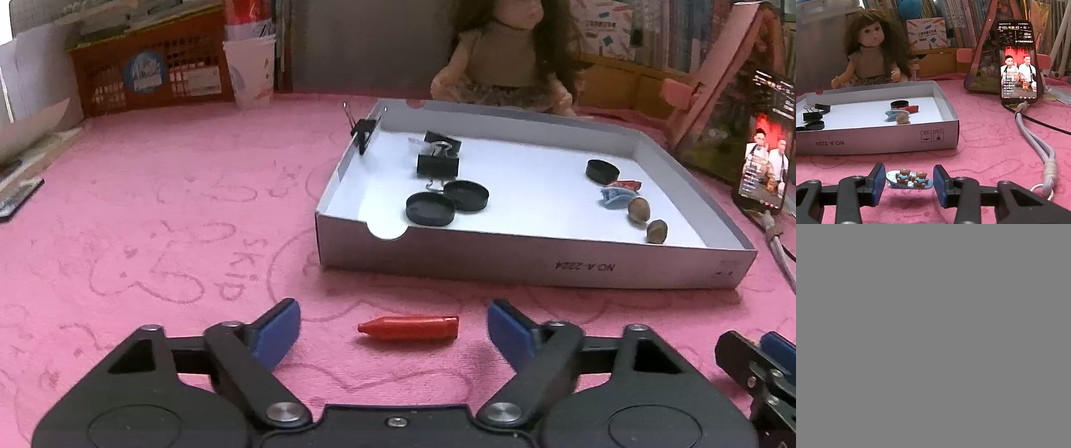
### How much distance lies between the point at (1065, 21) and the doll at pixel (870, 54), point to point, in millimetres? Roughly is fine.
635 millimetres

### depth of the phone at pixel (1019, 65)
Use millimetres. Roughly is fine.
372 millimetres

### Say how far the point at (930, 201) is from the phone at pixel (1019, 65). Use millimetres. Roughly is fine.
320 millimetres

### Find the depth of the doll at pixel (870, 54). Use millimetres. Roughly is fine.
503 millimetres

### please estimate depth for the point at (811, 43)
Use millimetres. Roughly is fine.
536 millimetres

### How much distance separates the camera from the point at (1065, 21), in millimetres? Roughly is fine.
531 millimetres

### Find the depth of the point at (840, 17). Use millimetres. Roughly is fine.
536 millimetres

### Which object lies further away from the lens, the point at (931, 194) or the point at (923, 169)?
The point at (923, 169)

